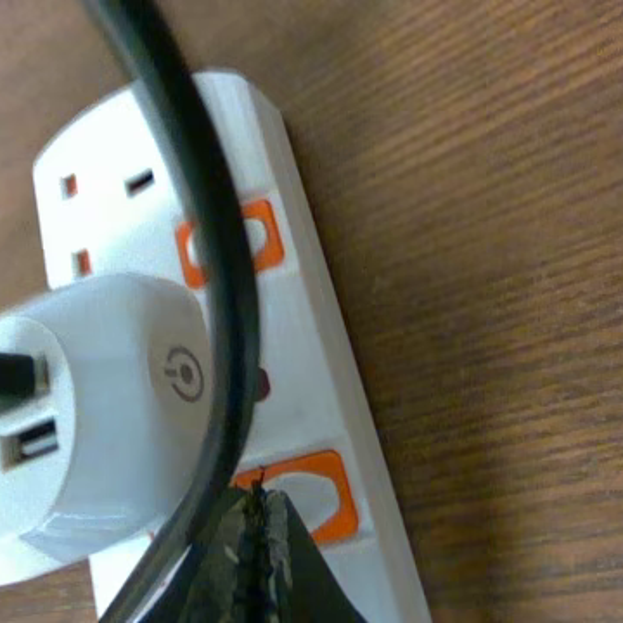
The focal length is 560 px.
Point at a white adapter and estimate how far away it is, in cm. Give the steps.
Location: (40, 483)
Endpoints: (10, 312), (104, 547)
Size in pixels = sqrt((104 - 10)^2 + (547 - 312)^2) = 253 px
True size: about 4.1 cm
Depth = focal length * true size / size in pixels = 560 * 4.1 / 253 = 9.1 cm
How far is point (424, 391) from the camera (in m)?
0.122
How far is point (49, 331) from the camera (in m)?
0.087
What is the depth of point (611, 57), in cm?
11.5
